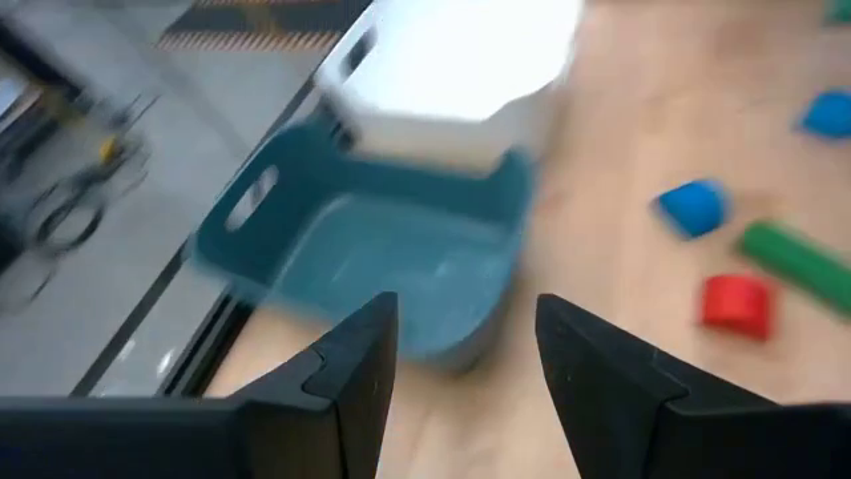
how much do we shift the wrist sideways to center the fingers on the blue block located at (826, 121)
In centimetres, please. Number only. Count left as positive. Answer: -27.8
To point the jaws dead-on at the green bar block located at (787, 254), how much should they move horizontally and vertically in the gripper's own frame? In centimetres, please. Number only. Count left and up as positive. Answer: -20.6, -3.9
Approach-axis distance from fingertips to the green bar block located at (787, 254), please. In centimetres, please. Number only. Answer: 14.4
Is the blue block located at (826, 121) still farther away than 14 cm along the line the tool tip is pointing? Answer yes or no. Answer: yes
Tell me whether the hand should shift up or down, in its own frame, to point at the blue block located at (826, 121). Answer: up
